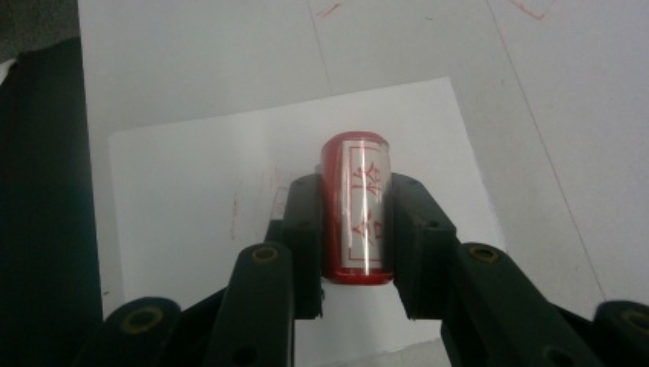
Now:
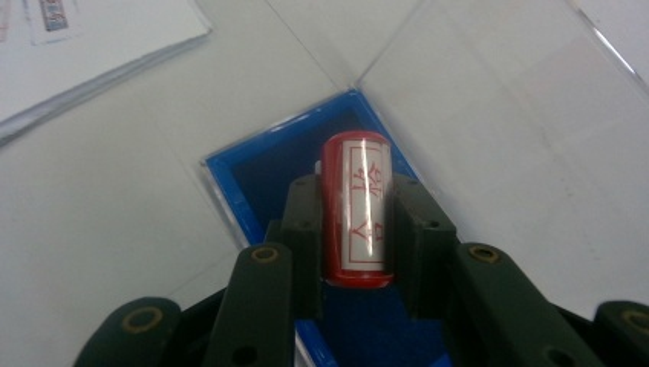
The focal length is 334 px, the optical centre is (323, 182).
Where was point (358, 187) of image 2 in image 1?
moved
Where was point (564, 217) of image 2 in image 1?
out of view
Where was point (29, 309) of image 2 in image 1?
out of view
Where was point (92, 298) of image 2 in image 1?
out of view
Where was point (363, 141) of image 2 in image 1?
moved
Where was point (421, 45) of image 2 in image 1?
out of view
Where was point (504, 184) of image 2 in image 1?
out of view
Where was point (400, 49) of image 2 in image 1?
out of view
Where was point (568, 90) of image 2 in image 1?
out of view
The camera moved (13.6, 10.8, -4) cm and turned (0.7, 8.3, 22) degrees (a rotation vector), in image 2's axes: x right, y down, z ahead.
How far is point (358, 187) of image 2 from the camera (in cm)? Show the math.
Same point in image 1: it moved, so can't triangulate
Depth by eye ≈ 9.3 cm
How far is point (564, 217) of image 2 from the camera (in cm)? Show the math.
Same point in image 1: out of view, so can't triangulate
Depth by eye ≈ 18.0 cm
